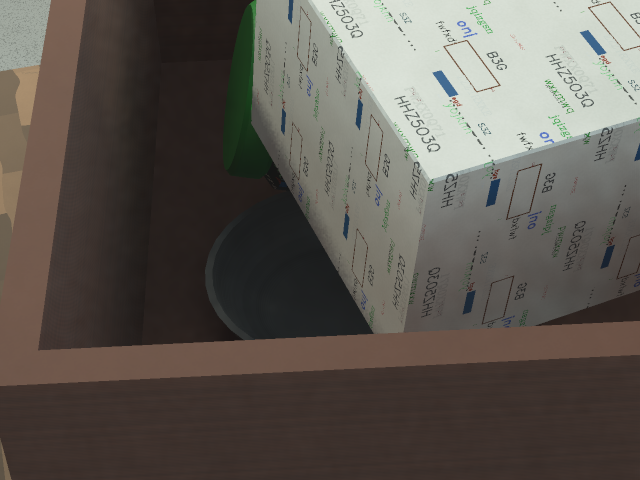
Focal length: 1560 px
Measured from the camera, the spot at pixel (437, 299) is 48.1 centimetres away.
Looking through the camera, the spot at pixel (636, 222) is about 49.8 centimetres away.
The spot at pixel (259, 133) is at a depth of 56.6 centimetres.
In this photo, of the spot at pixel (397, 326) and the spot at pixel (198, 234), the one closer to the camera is the spot at pixel (397, 326).
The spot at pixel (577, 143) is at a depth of 45.1 centimetres.
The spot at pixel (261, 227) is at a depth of 66.0 centimetres.
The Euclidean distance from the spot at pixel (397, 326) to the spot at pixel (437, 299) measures 1.7 centimetres.
